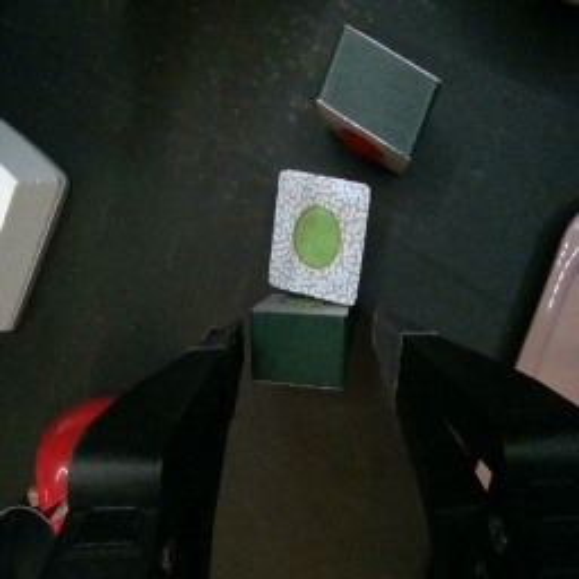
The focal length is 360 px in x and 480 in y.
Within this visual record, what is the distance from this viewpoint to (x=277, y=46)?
0.520ft

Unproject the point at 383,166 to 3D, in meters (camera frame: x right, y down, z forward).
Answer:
(0.039, -0.039, 0.151)

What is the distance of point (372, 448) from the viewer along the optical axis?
0.162 m

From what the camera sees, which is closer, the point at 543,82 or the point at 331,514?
the point at 543,82

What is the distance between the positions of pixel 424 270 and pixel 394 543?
95 millimetres

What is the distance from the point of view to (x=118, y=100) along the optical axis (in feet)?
0.585

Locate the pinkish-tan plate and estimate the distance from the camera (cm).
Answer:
[555, 317], 13.7 cm

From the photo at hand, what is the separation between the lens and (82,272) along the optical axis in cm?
19.0

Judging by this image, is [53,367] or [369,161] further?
[53,367]

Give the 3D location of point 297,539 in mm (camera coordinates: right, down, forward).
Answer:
(3, 93, 173)

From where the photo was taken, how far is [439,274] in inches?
5.89

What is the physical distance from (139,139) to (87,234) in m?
0.049

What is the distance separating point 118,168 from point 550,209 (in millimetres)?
197

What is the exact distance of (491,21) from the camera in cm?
13.9

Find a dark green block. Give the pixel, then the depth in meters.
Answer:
[297, 344], 0.129 meters

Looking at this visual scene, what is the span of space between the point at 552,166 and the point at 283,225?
4.20 inches

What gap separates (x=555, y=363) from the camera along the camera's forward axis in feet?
0.461

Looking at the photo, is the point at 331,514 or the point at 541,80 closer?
the point at 541,80

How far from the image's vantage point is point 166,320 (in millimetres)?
181
